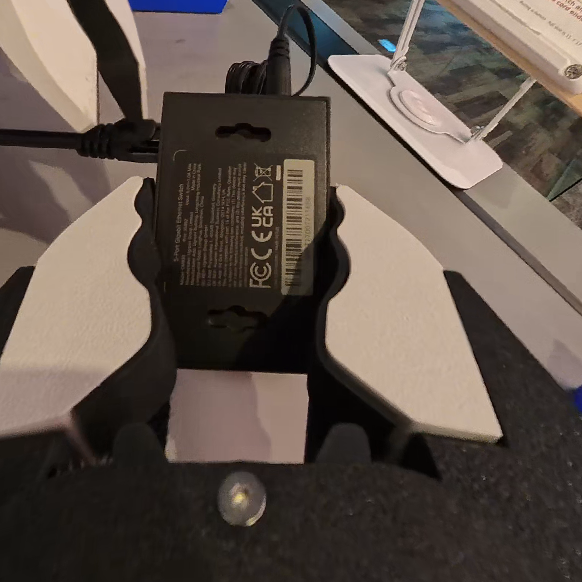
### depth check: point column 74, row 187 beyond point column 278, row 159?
Yes

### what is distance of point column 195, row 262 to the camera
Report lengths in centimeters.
Around 11.4 centimeters

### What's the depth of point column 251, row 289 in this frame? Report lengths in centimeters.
Around 11.6 centimeters

